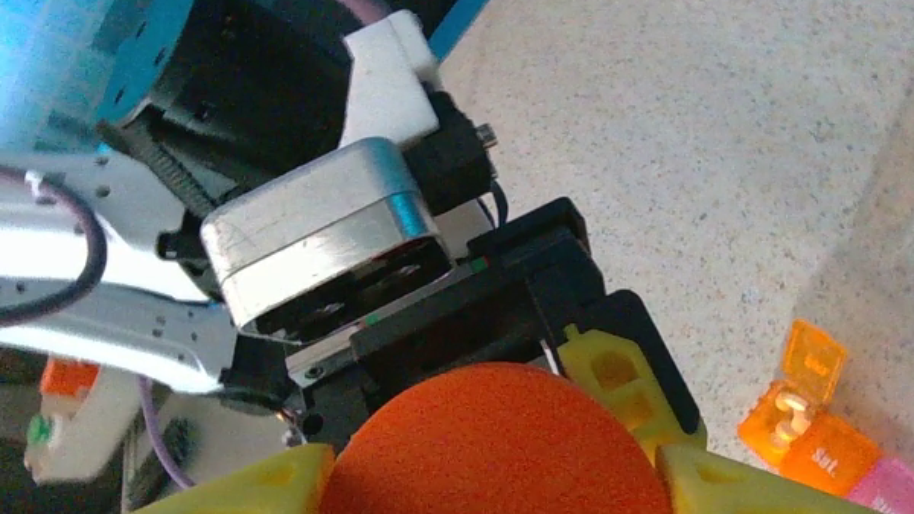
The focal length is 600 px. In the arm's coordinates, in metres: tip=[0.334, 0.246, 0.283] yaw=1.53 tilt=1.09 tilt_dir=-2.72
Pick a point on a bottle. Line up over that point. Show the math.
Bottle: pixel (495, 481)
Going straight down, the gripper lands at: (498, 479)
Offset right in the image ≈ 0.009 m
Offset up in the image ≈ -0.002 m
Image right, in the arm's axes = (cos(yaw), sin(yaw)) = (cos(1.53), sin(1.53)) = (0.041, 0.999)
Image up, in the arm's axes = (-sin(yaw), cos(yaw)) = (-0.999, 0.041)
Move = offset right × image right + offset up × image up = 0.009 × (0.041, 0.999) + (-0.002) × (-0.999, 0.041) = (0.002, 0.009) m
Target = tip + move = (0.334, 0.246) + (0.002, 0.009) = (0.336, 0.255) m
Distance to move = √(0.002² + 0.009²) = 0.009 m
Lined up before the move (within 0.02 m)? 0.009 < 0.02, so yes
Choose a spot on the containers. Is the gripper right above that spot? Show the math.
Containers: pixel (820, 423)
Going straight down, the gripper lands at: (498, 479)
Offset right in the image ≈ -0.011 m (measured in the arm's xy plane; from this camera angle, the point appears right of the landing spot)
Offset up in the image ≈ 0.046 m
Image right, in the arm's axes = (cos(yaw), sin(yaw)) = (cos(1.53), sin(1.53)) = (0.041, 0.999)
Image up, in the arm's axes = (-sin(yaw), cos(yaw)) = (-0.999, 0.041)
Move = offset right × image right + offset up × image up = -0.011 × (0.041, 0.999) + 0.046 × (-0.999, 0.041) = (-0.046, -0.009) m
Target = tip + move = (0.334, 0.246) + (-0.046, -0.009) = (0.288, 0.237) m
Distance to move = √((-0.046)² + (-0.009)²) = 0.047 m
Lined up (within 0.02 m)? 0.047 ≥ 0.02, so no
